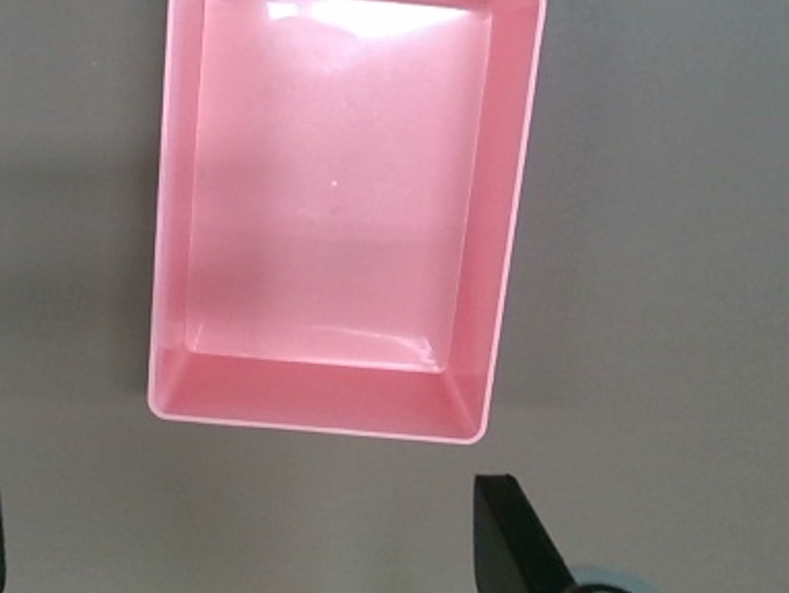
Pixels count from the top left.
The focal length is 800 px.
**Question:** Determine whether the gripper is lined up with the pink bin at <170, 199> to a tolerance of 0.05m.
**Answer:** No

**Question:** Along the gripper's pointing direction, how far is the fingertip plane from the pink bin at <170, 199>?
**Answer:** 0.405m

